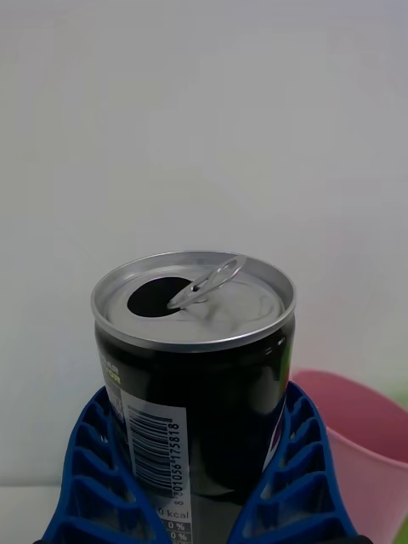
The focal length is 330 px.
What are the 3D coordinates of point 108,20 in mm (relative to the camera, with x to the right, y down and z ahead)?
(-85, -228, 299)

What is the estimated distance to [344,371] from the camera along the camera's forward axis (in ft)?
1.554

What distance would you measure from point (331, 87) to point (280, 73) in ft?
0.203

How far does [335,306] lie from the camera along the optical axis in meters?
0.438

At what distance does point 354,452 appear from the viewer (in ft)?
0.973

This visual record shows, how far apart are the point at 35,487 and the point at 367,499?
14.96 inches

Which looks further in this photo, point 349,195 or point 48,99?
point 349,195

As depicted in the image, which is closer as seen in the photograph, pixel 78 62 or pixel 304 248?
pixel 78 62

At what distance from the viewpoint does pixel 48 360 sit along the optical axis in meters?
0.370

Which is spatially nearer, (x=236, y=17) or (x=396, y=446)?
(x=236, y=17)

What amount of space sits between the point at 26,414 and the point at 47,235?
212 mm

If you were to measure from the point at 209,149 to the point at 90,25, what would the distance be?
0.497ft

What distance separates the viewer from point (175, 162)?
345mm

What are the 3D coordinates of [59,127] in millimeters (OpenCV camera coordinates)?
(-135, -138, 311)

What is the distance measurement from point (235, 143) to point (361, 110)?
0.508 feet

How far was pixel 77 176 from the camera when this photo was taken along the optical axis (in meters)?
0.327

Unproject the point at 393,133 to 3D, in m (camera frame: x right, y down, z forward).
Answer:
(0.226, -0.166, 0.392)

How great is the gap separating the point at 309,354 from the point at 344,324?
6.3cm

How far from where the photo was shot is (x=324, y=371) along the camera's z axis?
44.5 cm

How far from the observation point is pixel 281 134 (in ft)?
1.191

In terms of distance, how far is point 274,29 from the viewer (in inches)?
13.10
